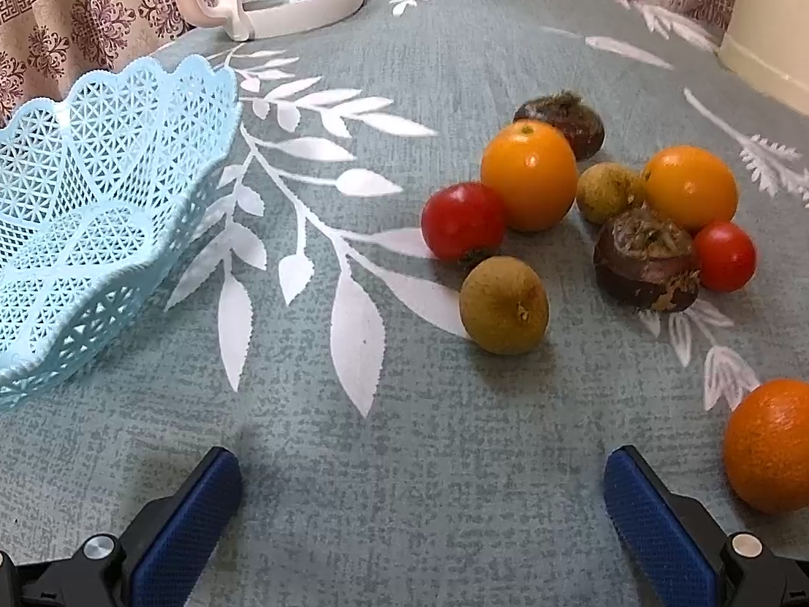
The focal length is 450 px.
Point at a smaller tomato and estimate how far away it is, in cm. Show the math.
Position in the image: (461, 221)
Opposite edges: (421, 225), (505, 217)
Apparent span = sqrt((505 - 421)^2 + (225 - 217)^2) = 84 px
Actual span ≈ 2.8 cm
Depth = focal length * actual span / apparent span = 450 * 2.8 / 84 = 15.0 cm
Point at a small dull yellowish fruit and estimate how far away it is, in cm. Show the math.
Position in the image: (502, 293)
Opposite edges: (503, 256), (503, 355)
Apparent span = 355 - 256 = 99 px
Actual span ≈ 2.8 cm
Depth = focal length * actual span / apparent span = 450 * 2.8 / 99 = 12.7 cm
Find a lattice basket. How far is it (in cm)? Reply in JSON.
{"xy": [67, 234], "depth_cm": 16.8}
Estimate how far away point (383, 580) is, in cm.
9.5
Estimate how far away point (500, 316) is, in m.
0.12
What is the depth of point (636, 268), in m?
0.13
